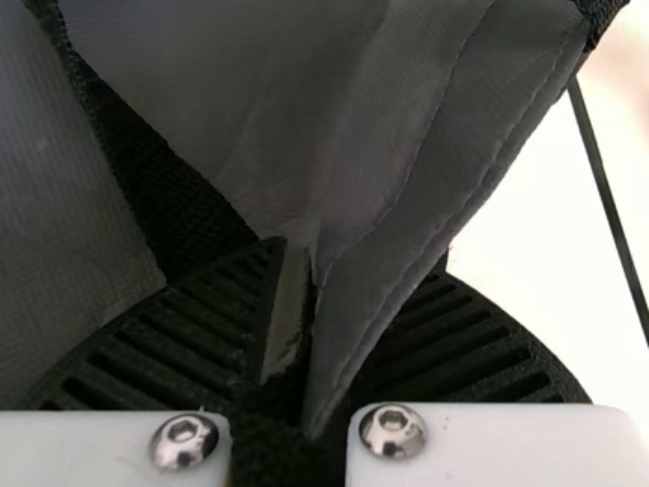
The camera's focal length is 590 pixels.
Give me the direct distance from pixel (622,127) to pixel (637,243). Answer in millimeters. Use a full sentence.
Answer:
The 3D distance between pixel (622,127) and pixel (637,243) comes to 108 mm.
Give me the direct distance from pixel (588,312) to pixel (609,56). Answer in millimeters. Use a full sentence.
Answer:
The 3D distance between pixel (588,312) and pixel (609,56) comes to 248 mm.
Give me the direct distance from pixel (585,269) to pixel (279,17). Answer in millimeters. Use a full sentence.
Answer:
The 3D distance between pixel (585,269) and pixel (279,17) comes to 344 mm.
Measured from the camera, is pixel (279,17) farther than pixel (609,56)? Yes or no?
Answer:
no
Is pixel (622,127) further away from the camera than pixel (505,290)? Yes or no?
Answer:
yes
depth from camera for pixel (637,243)
Answer in millimeters. Use a full sentence.
Answer:
Pixel (637,243) is at a depth of 498 mm.
What is the distance between the camera and pixel (585,269) (millimeters)? Use a full sentence.
Answer:
Pixel (585,269) appears at a camera distance of 459 mm.
What depth would a depth sensor at the camera report for pixel (588,312) (millimeters)? Use a full sentence.
Answer:
The scene depth at pixel (588,312) is 452 mm.
